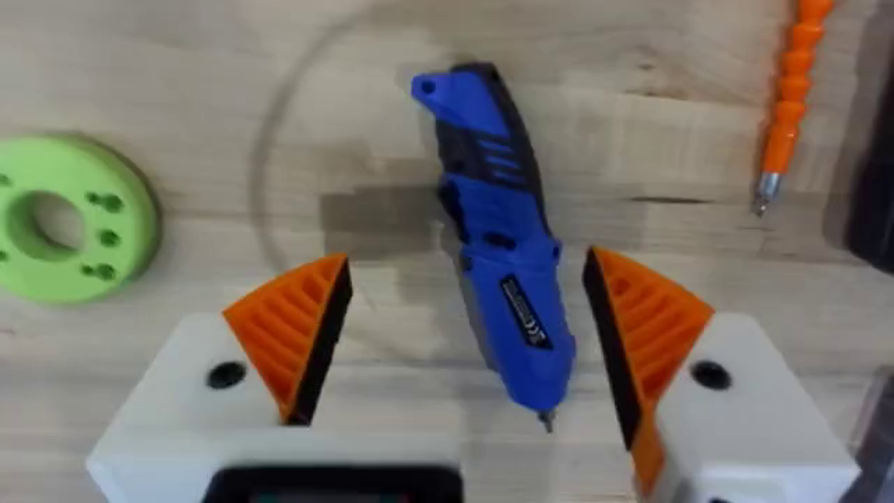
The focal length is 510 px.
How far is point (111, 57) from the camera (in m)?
0.256
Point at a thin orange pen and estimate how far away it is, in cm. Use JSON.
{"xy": [789, 84], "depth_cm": 28.6}
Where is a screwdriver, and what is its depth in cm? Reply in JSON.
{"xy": [497, 280], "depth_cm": 27.0}
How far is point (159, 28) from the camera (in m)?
0.255
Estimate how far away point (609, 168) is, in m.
0.300
